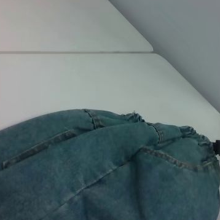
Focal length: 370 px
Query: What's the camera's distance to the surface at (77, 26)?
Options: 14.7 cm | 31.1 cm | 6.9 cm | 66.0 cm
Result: 66.0 cm
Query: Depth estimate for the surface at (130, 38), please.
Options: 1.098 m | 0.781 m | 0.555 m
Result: 0.781 m
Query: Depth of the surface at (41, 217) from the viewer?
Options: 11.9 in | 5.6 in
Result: 11.9 in
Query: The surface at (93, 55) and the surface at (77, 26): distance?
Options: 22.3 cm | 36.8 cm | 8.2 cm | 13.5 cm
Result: 8.2 cm
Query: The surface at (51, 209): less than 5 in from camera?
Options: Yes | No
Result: No
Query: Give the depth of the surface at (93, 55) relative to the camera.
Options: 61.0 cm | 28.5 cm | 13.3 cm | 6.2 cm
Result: 61.0 cm
